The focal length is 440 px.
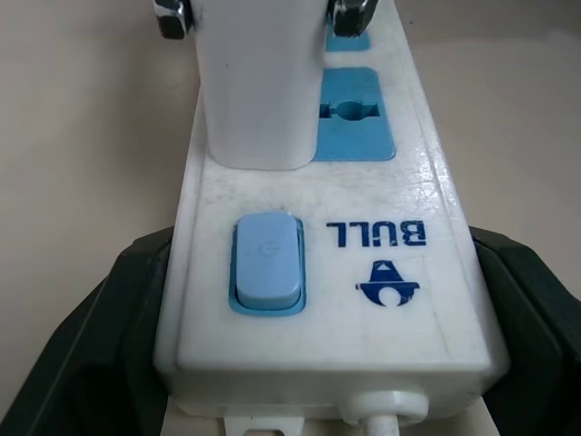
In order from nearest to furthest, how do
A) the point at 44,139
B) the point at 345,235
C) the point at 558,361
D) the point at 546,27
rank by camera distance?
the point at 558,361, the point at 345,235, the point at 44,139, the point at 546,27

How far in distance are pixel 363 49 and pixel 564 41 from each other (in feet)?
0.367

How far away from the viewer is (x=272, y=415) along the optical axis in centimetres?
8.4

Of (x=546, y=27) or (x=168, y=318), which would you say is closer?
(x=168, y=318)

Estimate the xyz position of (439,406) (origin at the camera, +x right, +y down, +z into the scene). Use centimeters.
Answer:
(2.7, 3.4, 8.1)

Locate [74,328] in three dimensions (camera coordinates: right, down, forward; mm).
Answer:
(-33, 17, 65)

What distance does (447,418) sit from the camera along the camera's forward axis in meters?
0.094

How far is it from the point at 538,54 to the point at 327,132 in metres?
0.127

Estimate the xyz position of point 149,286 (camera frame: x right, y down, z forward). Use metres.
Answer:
(-0.024, 0.012, 0.073)

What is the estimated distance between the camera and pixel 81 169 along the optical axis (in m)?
0.130

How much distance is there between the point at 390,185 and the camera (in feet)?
0.296

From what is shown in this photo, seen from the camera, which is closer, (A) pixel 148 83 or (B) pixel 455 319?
(B) pixel 455 319

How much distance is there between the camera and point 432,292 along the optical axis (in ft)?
0.248

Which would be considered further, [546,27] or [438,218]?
[546,27]

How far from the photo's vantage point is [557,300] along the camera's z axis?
68 mm

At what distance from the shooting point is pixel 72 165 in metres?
0.131

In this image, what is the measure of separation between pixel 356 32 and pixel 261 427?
0.075m

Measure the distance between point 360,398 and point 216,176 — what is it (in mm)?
51

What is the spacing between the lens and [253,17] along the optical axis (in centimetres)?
6.6

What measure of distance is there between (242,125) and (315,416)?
0.058 meters

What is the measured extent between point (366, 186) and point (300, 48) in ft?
0.104

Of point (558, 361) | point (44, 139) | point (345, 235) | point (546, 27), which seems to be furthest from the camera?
point (546, 27)

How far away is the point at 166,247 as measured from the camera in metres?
0.085
